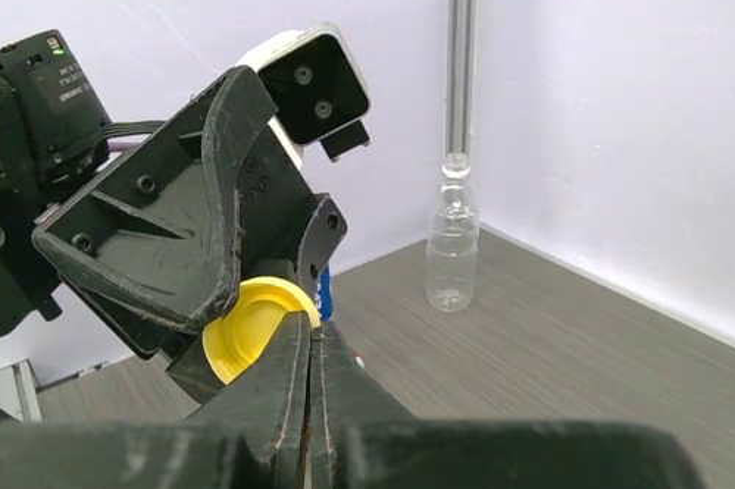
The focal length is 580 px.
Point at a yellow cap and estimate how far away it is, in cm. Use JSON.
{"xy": [237, 337], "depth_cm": 14.5}
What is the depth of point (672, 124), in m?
0.67
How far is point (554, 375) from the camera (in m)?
0.64
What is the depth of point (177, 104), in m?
0.71
